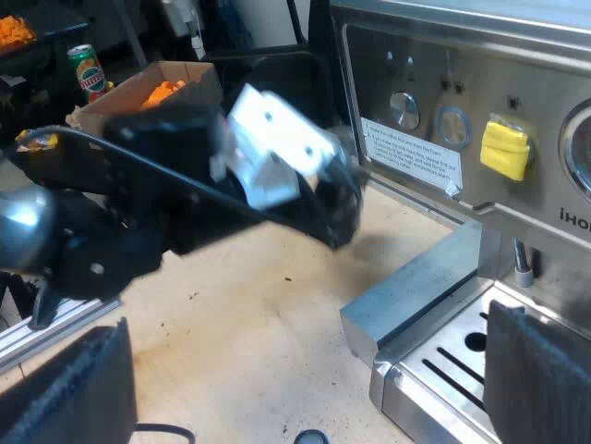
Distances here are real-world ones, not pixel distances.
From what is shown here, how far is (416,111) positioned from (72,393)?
0.219 metres

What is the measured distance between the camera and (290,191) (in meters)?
0.423

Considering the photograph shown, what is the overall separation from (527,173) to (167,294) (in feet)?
1.588

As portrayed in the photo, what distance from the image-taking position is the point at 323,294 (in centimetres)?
57.8

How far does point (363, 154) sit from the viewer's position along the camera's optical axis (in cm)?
32.3

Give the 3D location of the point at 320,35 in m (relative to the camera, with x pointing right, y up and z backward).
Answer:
(0.035, 0.399, -1.152)

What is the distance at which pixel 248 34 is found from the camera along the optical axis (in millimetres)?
2597

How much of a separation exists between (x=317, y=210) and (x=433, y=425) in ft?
0.578

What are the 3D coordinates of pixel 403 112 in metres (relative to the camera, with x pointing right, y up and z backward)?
(0.048, 0.058, -0.272)

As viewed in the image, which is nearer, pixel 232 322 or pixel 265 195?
pixel 265 195

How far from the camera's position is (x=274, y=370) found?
0.516m

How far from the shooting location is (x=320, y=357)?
515mm

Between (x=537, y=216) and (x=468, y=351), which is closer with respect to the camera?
(x=537, y=216)

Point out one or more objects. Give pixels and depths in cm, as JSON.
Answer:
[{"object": "yellow tag", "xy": [504, 148], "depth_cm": 22.6}]

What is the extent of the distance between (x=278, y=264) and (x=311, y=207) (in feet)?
0.668

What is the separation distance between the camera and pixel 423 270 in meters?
0.503

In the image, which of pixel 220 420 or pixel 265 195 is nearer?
pixel 265 195

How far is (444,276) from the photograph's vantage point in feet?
1.611
